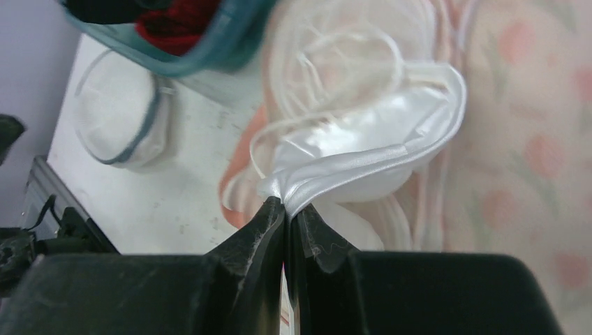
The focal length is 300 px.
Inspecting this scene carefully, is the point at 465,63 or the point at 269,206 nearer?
the point at 269,206

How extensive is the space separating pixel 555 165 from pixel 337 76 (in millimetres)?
179

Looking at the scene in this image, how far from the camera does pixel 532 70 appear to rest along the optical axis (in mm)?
207

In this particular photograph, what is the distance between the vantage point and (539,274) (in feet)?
0.652

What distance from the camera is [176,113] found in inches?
15.95

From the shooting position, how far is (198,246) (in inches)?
14.55

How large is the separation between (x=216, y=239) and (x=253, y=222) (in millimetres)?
268

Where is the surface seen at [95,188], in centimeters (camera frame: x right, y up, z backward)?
(-33.4, -3.7, -50.7)

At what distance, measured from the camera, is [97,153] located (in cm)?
42.0

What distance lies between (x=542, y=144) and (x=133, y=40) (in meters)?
0.400

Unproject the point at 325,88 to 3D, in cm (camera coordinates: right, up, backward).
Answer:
(3.1, 7.5, -29.0)

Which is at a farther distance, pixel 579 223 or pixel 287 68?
pixel 287 68

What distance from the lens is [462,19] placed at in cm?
23.1

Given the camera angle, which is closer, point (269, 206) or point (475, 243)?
point (269, 206)

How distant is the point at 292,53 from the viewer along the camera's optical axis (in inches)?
12.35

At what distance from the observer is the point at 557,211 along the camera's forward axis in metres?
0.196

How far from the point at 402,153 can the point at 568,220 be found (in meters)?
0.142

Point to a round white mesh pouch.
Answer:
(119, 118)
